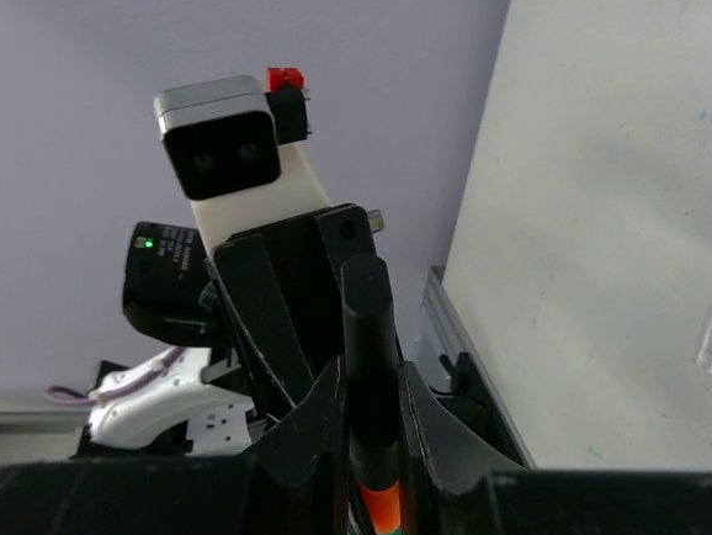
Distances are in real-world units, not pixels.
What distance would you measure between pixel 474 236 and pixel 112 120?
50.2cm

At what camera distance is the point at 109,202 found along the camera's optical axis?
69.2cm

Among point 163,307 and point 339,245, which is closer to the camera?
point 339,245

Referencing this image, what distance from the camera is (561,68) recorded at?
0.470m

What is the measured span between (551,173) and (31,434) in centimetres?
87.0

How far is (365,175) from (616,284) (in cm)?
42.2

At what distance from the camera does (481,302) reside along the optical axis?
63.3 cm

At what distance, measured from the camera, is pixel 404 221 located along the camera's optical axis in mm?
766

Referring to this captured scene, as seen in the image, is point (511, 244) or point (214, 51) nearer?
point (511, 244)

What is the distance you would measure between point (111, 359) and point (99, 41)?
49.9cm

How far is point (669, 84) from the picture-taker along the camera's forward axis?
1.086 ft

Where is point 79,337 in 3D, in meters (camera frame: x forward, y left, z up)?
(0.801, 0.448, -0.113)

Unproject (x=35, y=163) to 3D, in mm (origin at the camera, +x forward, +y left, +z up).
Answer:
(652, 423, 137)

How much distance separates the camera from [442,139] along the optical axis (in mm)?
705

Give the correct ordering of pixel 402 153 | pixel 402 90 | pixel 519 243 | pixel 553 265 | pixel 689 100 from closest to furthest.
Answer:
pixel 689 100, pixel 553 265, pixel 519 243, pixel 402 90, pixel 402 153

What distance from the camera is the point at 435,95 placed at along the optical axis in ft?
2.198

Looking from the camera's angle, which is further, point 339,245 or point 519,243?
point 519,243

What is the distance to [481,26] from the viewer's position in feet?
2.066

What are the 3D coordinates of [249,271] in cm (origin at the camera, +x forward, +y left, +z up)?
(18.8, 4.1, -0.2)

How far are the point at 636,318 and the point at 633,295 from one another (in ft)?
0.059

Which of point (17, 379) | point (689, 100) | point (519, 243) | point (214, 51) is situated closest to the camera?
point (689, 100)

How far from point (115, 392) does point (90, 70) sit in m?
0.409

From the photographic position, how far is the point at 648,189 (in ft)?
1.140
